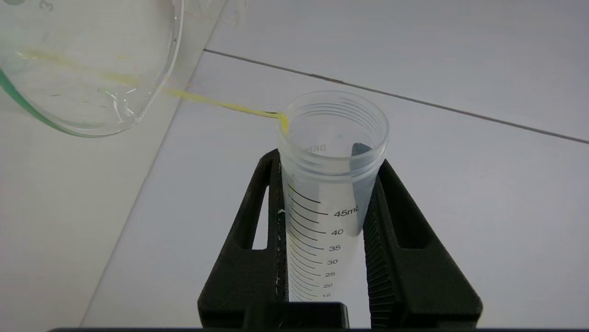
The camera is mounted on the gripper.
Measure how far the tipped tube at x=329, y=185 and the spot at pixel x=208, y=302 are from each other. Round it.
6 centimeters
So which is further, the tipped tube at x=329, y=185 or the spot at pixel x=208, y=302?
The tipped tube at x=329, y=185
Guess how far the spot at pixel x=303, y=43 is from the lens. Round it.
43 centimeters
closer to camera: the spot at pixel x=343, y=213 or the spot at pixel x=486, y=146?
The spot at pixel x=343, y=213
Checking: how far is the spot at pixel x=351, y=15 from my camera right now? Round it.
45 centimeters
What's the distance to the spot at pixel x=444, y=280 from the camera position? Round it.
10 centimeters
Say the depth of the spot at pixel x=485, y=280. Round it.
33 centimeters
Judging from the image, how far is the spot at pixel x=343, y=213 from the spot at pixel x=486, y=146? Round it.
34 centimeters
